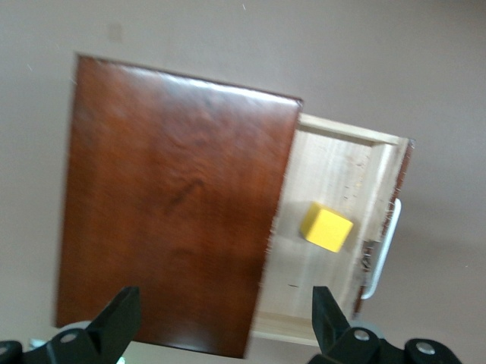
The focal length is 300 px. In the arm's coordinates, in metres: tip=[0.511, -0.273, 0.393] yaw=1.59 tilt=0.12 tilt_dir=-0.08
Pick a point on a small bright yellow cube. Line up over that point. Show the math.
Small bright yellow cube: pixel (324, 227)
Going straight down, the gripper lands at: (238, 204)
Gap right in the picture: about 0.115 m
Gap up in the picture: about -0.047 m
Picture right, in the arm's axes = (cos(yaw), sin(yaw)) = (cos(1.59), sin(1.59)) = (-0.019, 1.000)
Picture up, in the arm's axes = (-sin(yaw), cos(yaw)) = (-1.000, -0.019)
Move = gap right * picture right + gap up * picture up = 0.115 * (-0.019, 1.000) + (-0.047) * (-1.000, -0.019) = (0.045, 0.116) m
New position = tip + move = (0.511, -0.273) + (0.045, 0.116) = (0.556, -0.157) m
Distance to move = sqrt(0.045^2 + 0.116^2) = 0.124 m
Lined up before the move (within 0.02 m)? 0.124 >= 0.02, so no
